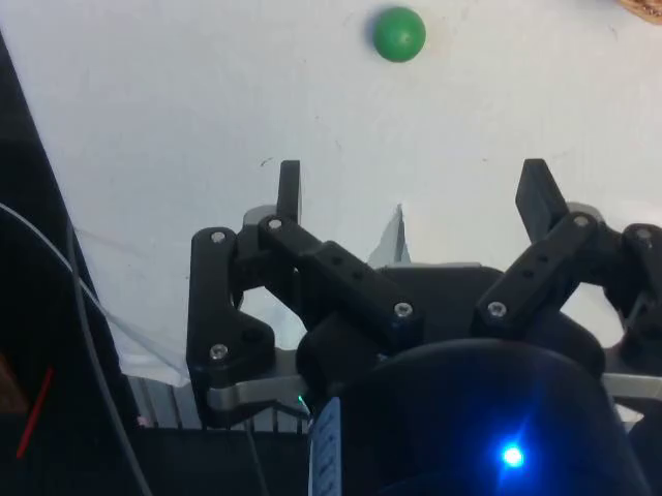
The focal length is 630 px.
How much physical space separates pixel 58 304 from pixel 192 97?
75.6cm

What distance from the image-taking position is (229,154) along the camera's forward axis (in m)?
0.649

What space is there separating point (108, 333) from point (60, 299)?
38.5cm

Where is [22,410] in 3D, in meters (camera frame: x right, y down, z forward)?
(-0.546, 0.267, 1.116)

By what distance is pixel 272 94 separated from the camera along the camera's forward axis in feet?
1.957

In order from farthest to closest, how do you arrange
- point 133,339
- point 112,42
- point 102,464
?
point 102,464 → point 133,339 → point 112,42

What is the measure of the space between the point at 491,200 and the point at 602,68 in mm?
171

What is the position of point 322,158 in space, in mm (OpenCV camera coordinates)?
(-11, -104, 648)

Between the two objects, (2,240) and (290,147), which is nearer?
(290,147)

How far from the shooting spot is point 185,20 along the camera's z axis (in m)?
0.547

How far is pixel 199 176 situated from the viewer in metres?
0.671

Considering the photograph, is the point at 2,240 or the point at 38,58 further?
the point at 2,240

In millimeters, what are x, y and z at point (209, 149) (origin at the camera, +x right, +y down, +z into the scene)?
(-126, -112, 645)

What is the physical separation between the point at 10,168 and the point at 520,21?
88.7 centimetres

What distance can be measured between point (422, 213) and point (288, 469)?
0.586m

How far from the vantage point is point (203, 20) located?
547mm

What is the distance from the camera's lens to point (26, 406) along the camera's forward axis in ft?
3.647

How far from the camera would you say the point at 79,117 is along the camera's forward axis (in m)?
0.622

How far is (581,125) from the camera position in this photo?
0.609 meters

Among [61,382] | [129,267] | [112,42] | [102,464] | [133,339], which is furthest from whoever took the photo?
[61,382]

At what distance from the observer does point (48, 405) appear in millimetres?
1128

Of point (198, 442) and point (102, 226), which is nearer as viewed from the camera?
point (102, 226)

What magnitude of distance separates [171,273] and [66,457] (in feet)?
1.656
